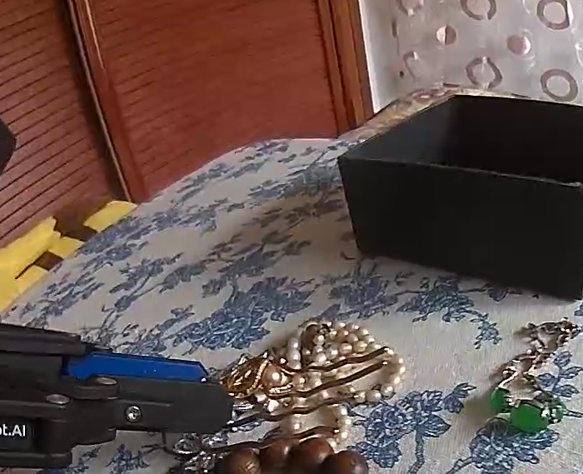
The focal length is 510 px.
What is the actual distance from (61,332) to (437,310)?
0.168 m

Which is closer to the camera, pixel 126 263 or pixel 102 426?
pixel 102 426

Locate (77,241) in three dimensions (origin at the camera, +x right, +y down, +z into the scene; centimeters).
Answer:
(-30.7, -1.0, 69.4)

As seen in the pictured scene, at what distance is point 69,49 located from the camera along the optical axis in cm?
88.0

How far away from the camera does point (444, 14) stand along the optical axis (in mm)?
2062

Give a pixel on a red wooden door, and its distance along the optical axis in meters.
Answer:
[61, 22], 0.855 meters

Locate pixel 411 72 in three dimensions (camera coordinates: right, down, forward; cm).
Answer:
(50.8, -79.2, 230.3)

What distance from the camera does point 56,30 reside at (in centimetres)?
85.2

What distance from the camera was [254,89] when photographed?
48.41 inches

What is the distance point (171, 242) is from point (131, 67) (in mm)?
728

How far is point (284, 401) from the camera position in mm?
195

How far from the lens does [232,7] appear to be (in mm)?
1130

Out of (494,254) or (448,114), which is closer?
(494,254)

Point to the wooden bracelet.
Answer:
(286,472)

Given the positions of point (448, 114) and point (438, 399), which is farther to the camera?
point (448, 114)

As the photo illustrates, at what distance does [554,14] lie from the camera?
1.747m

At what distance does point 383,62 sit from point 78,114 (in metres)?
1.754

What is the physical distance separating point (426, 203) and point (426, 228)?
14 millimetres

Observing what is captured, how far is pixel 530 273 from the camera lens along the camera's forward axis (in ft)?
0.689
